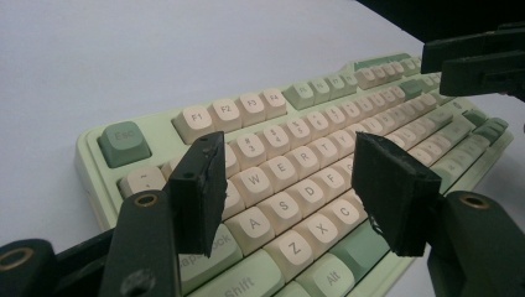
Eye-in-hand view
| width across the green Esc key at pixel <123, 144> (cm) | 1.9 |
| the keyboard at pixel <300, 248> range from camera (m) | 0.118 |
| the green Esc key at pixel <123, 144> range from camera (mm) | 122 |
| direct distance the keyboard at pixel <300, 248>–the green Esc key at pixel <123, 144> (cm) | 9.2 |
